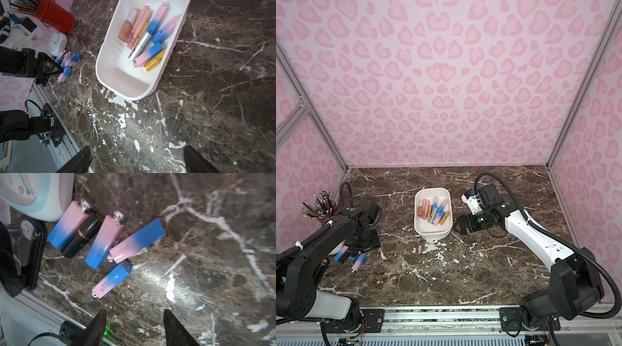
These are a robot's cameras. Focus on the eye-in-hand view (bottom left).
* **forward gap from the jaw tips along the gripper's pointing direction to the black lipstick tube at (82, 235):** 6 cm.
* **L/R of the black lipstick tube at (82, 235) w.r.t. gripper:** Left.
